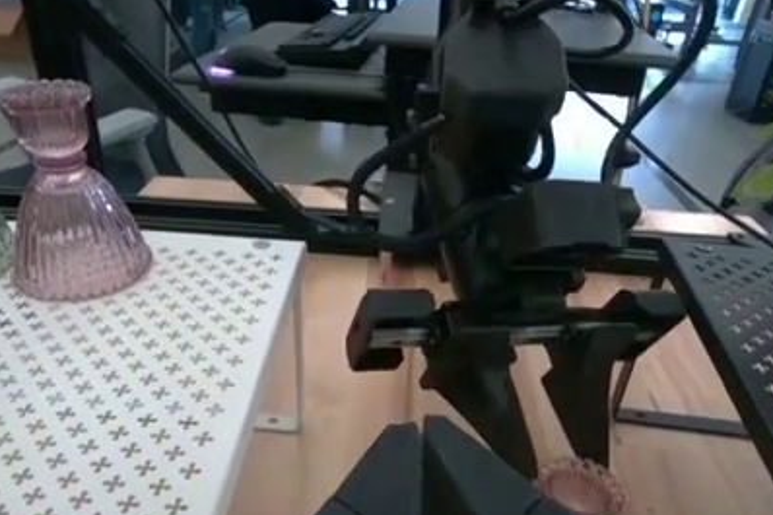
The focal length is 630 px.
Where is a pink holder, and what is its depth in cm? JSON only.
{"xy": [80, 251], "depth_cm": 30.2}
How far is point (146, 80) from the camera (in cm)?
56.8
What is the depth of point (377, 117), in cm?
100.9
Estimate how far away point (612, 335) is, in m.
0.323
